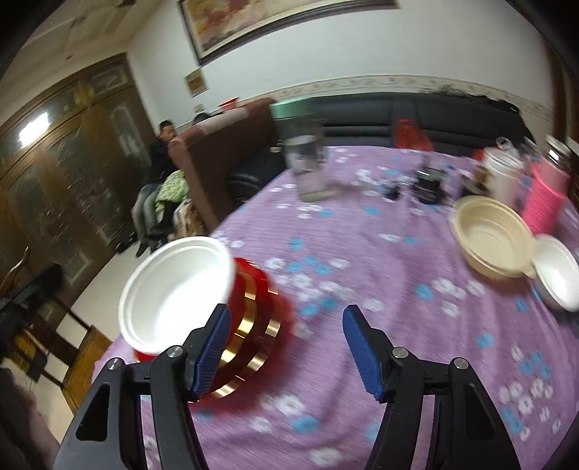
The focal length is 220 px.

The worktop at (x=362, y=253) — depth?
31.1 cm.

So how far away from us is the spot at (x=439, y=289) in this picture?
23.0 cm.

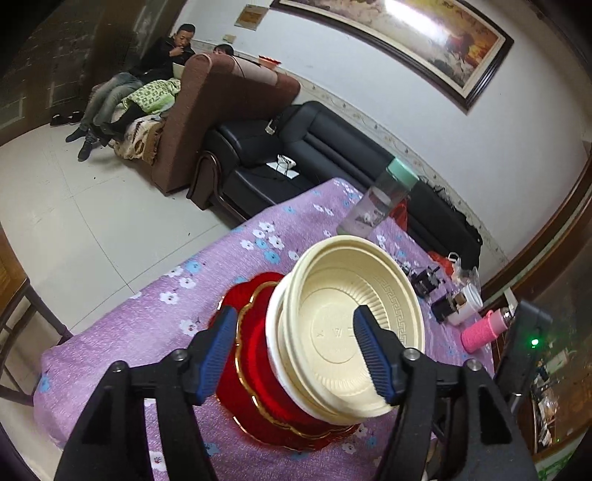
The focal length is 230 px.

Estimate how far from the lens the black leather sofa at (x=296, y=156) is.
146.5 cm.

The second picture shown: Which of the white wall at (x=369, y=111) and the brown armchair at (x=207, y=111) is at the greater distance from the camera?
The white wall.

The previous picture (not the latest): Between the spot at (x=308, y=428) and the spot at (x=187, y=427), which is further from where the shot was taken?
The spot at (x=308, y=428).

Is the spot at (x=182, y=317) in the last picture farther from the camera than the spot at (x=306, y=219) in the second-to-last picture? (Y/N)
N.

